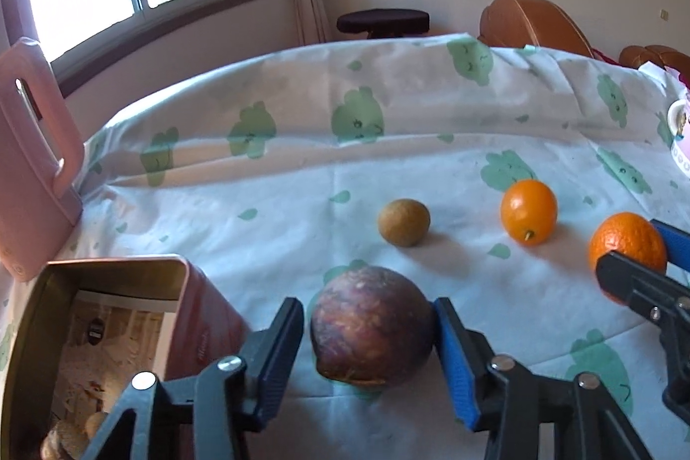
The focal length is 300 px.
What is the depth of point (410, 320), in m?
0.097
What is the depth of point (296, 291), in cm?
15.2
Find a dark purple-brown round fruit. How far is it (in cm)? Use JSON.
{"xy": [373, 324], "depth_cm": 9.2}
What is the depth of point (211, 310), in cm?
11.4
